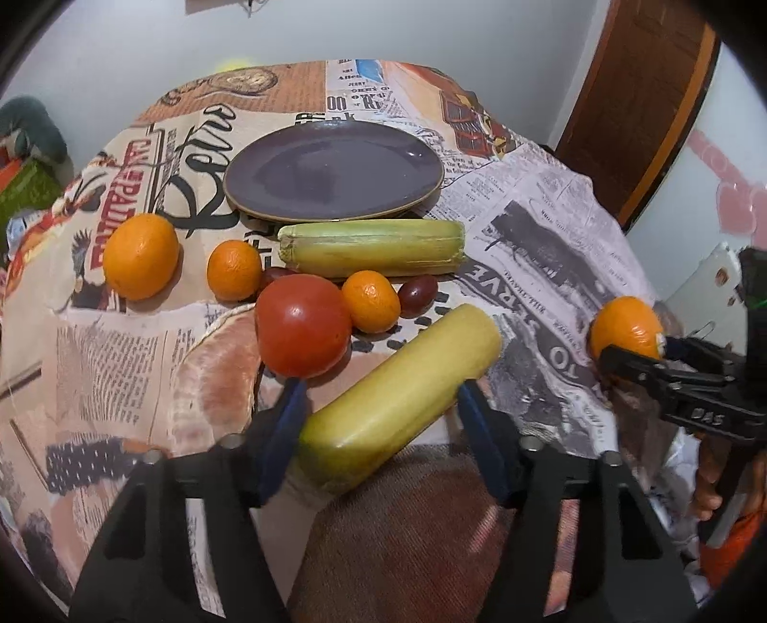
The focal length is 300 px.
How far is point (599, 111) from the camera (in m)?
1.23
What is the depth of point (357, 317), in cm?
14.8
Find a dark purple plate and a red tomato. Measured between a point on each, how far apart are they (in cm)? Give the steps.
Dark purple plate: pixel (339, 169), depth ≈ 24.4 cm
Red tomato: pixel (302, 314), depth ≈ 12.1 cm
Offset in the image plane ≈ 12.8 cm
Depth offset = 24.4 − 12.1 = 12.3 cm
Distance = √(offset in the image plane² + depth offset²) = √(12.8² + 12.3²) = 17.8 cm
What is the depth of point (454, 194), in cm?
25.4
